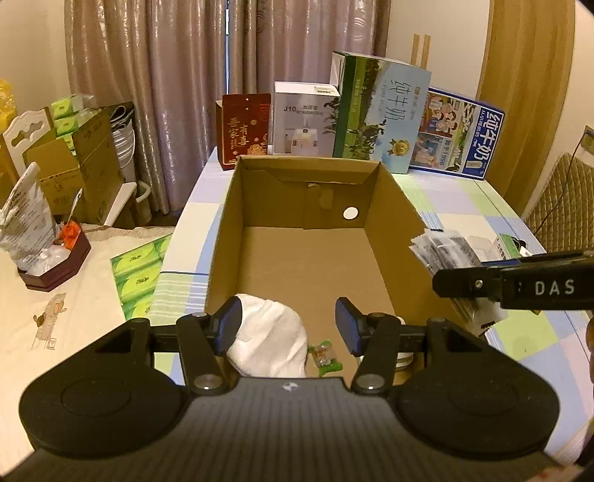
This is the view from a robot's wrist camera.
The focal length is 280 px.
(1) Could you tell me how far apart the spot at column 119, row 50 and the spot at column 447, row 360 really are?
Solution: roughly 174.9 cm
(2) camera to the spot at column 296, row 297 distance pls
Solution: roughly 35.6 cm
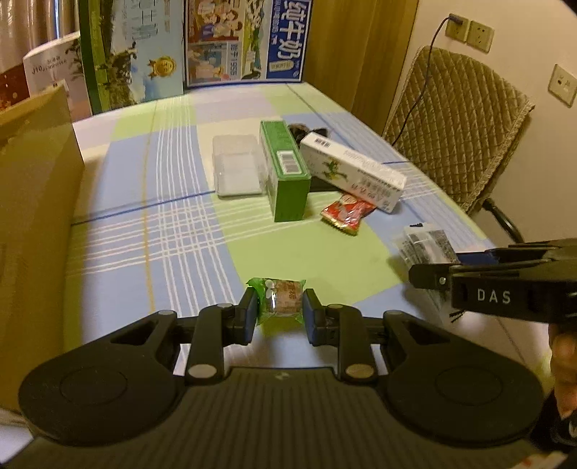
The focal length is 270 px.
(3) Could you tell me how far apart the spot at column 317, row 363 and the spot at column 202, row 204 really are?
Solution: roughly 19.5 cm
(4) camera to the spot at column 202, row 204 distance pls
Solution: roughly 27.9 cm
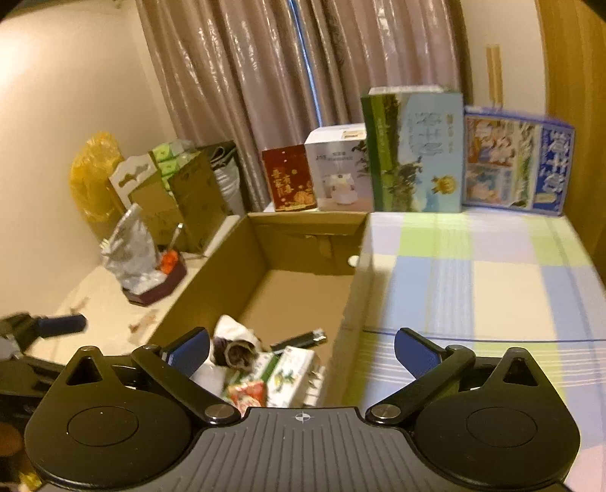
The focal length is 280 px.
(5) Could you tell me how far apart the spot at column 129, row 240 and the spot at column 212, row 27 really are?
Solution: roughly 125.7 cm
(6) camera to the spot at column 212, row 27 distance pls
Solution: roughly 113.0 cm
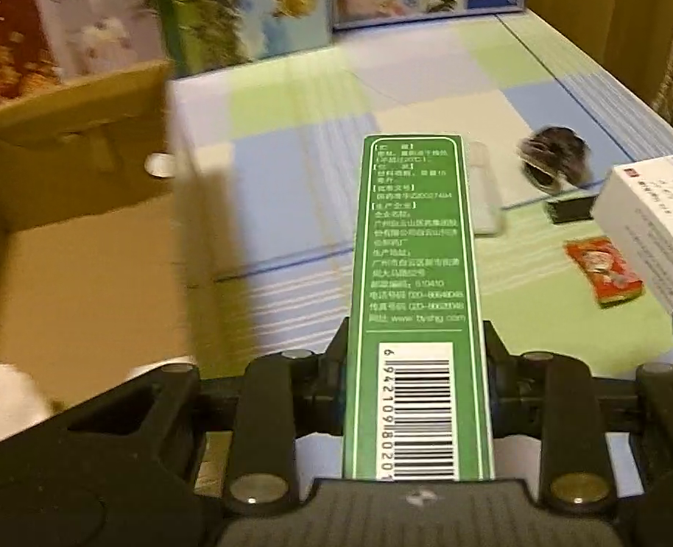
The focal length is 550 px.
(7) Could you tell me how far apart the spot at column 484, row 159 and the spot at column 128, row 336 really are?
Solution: roughly 34.1 cm
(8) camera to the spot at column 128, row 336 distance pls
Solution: roughly 38.7 cm
